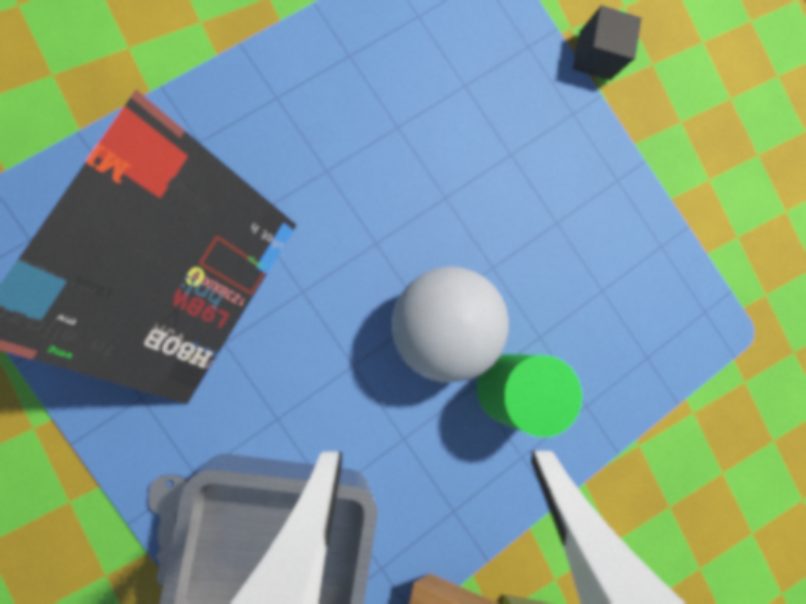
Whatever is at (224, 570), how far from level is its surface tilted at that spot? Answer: 0°.
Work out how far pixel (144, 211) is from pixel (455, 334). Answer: 139 mm.
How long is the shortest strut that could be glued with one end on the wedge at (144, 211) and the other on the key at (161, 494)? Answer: 34 mm.
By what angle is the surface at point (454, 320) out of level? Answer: 10°.
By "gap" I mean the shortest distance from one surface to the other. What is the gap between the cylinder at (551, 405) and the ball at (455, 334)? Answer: 6 mm.
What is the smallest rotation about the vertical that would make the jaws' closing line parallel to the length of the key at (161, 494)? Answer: 87°.
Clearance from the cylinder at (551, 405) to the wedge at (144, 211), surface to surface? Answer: 125 mm.
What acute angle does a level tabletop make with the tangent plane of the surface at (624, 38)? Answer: 0°.
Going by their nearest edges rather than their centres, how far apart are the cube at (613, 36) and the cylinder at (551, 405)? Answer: 172 mm.
